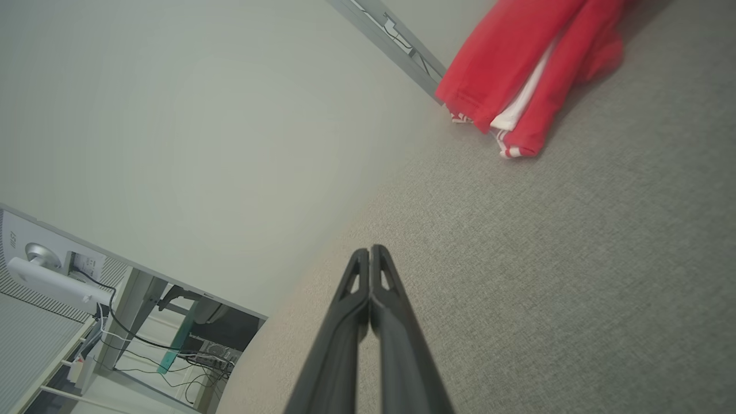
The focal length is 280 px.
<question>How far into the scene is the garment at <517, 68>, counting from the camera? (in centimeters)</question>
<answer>24.3 centimeters</answer>
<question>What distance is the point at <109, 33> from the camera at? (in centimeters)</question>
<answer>59.1 centimeters</answer>
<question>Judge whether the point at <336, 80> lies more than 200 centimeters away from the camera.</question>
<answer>No</answer>
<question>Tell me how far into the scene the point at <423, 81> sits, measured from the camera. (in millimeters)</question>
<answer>715 millimeters</answer>
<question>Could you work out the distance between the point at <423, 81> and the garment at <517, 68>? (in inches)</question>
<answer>20.1 inches</answer>
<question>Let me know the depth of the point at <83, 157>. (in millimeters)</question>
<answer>719 millimeters</answer>
